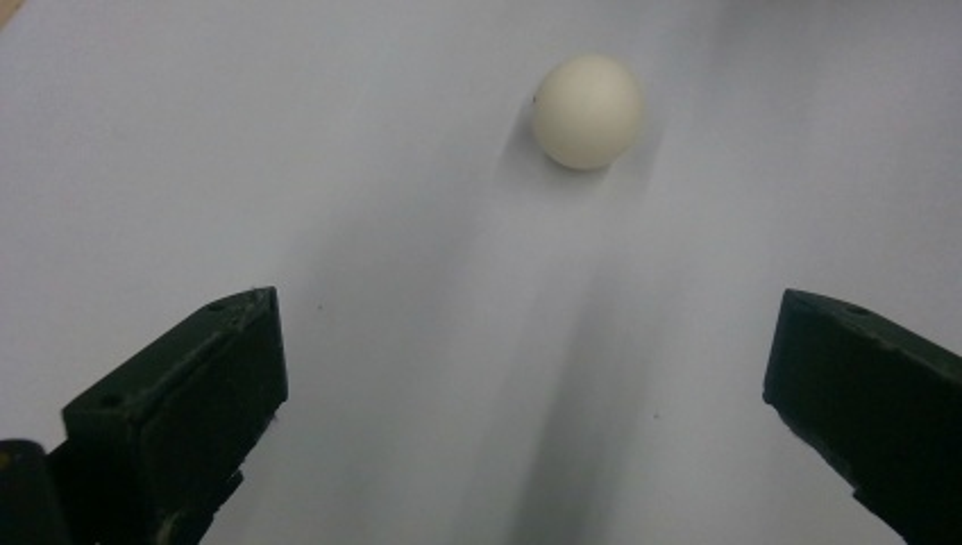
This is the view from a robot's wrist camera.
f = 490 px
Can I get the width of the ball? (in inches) 1.5 inches.
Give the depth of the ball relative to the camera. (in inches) 6.6 inches.
